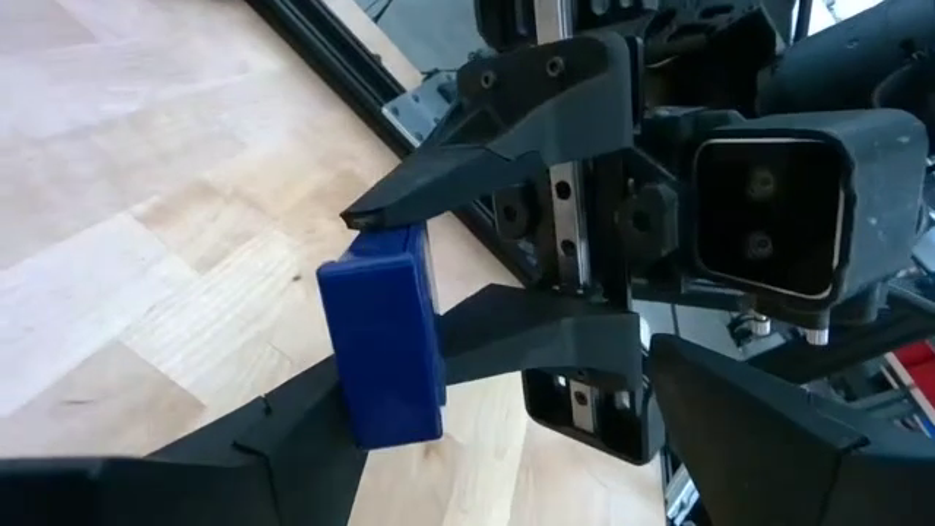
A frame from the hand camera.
fingertip offset to the blue block = 0.026 m left; 0.026 m up; 0.023 m back
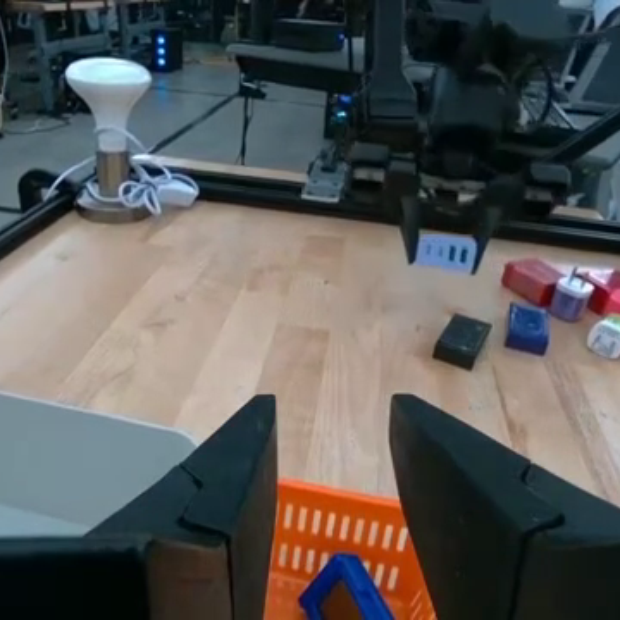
fingertip offset to the orange tray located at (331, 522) = 0.015 m right; 0.133 m down; 0.126 m forward
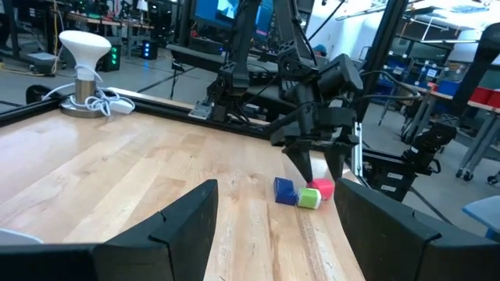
fingertip offset to the blue block located at (285, 195) = 0.045 m right; 0.174 m down; 0.277 m forward
